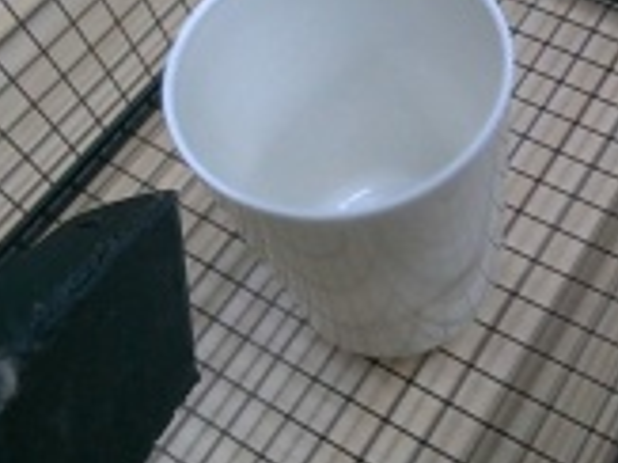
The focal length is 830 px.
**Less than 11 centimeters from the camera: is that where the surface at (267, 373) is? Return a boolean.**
false

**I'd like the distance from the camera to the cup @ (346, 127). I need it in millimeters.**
~248 millimeters

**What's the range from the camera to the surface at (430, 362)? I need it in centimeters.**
~25.1 centimeters

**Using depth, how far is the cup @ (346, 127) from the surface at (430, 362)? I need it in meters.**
~0.075 meters

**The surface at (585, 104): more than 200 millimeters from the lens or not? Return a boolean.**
true

